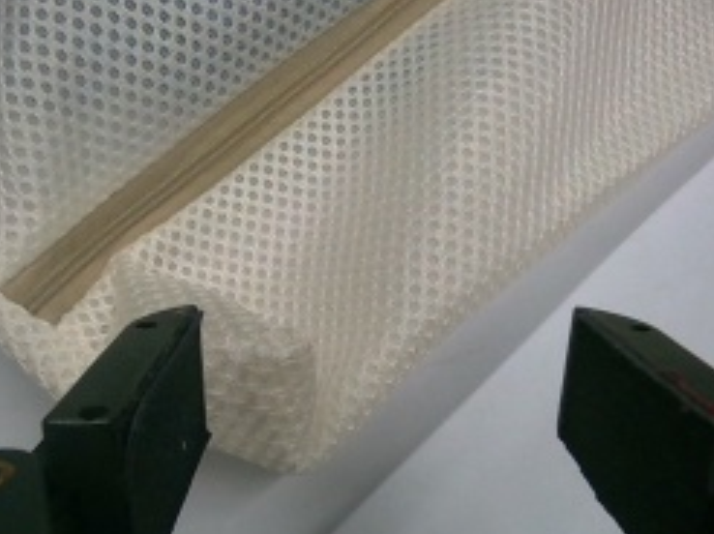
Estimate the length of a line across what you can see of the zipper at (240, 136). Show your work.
Real span ≈ 1.4 cm
Edges: (219, 110), (254, 153)
Span in the image = sqrt((254 - 219)^2 + (153 - 110)^2) = 55 px
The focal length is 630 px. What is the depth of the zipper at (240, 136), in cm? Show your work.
Distance = focal length * real span / span in the image = 630 * 1.4 / 55 = 16.0 cm
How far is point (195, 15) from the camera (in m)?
0.155
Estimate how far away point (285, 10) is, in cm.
16.6
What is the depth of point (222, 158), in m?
0.168
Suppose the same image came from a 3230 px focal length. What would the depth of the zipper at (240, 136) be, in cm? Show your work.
Distance = focal length * real span / span in the image = 3230 * 1.4 / 55 = 82.2 cm
